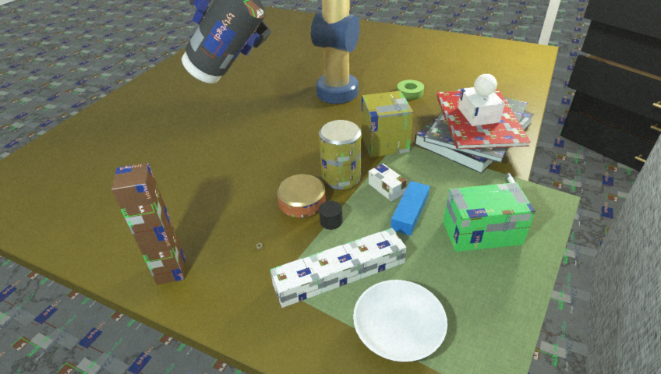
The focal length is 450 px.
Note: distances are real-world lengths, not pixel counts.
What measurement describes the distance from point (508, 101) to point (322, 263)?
1.947 ft

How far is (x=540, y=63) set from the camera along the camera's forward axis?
1182 millimetres

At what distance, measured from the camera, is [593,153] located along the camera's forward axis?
7.076ft

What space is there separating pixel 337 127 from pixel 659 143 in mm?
1046

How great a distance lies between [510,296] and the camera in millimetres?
642

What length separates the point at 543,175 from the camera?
6.709 feet

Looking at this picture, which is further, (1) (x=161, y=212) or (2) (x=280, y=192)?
(2) (x=280, y=192)

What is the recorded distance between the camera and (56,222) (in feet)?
2.601

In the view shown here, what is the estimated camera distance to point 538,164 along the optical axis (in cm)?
210.5

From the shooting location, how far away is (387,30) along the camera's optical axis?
138.4 centimetres

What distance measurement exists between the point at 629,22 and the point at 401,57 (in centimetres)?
99.5

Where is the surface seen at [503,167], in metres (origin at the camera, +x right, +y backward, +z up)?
(0.334, -0.861, 0.037)

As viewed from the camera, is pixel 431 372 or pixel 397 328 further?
pixel 397 328

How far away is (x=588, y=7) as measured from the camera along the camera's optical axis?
1706 mm

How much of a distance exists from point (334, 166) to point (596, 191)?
1.639m

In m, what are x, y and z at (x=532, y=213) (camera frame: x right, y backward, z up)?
(0.301, -0.666, -0.039)

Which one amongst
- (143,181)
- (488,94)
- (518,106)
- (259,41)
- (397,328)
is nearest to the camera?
(143,181)
